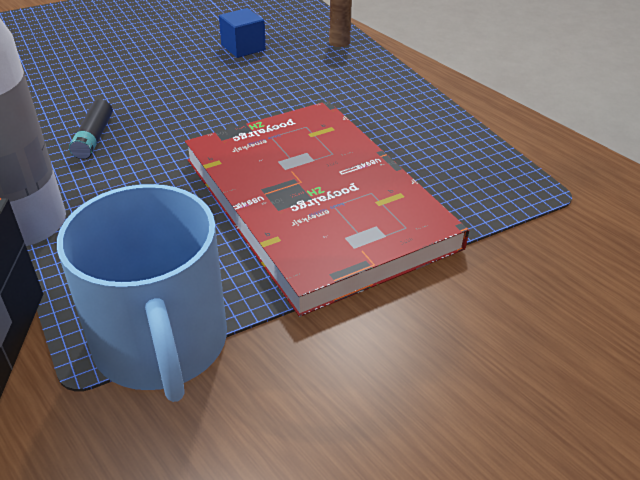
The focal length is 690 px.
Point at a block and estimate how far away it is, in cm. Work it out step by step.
Pixel: (242, 32)
Edges: (241, 10), (244, 55)
Apparent size = √((244 - 241)² + (55 - 10)²) = 45 px
Physical size ≈ 4.5 cm
Depth = focal length × physical size / apparent size = 690 × 4.5 / 45 = 69.0 cm
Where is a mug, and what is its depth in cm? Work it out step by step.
Pixel: (140, 251)
Edges: (130, 186), (153, 389)
Apparent size = √((153 - 130)² + (389 - 186)²) = 204 px
Physical size ≈ 11.7 cm
Depth = focal length × physical size / apparent size = 690 × 11.7 / 204 = 39.6 cm
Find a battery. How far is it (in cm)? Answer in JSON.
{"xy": [91, 129], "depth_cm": 56.4}
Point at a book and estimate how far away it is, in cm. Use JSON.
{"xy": [322, 205], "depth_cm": 49.1}
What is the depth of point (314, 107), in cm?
59.0
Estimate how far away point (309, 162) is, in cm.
53.0
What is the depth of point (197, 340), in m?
0.38
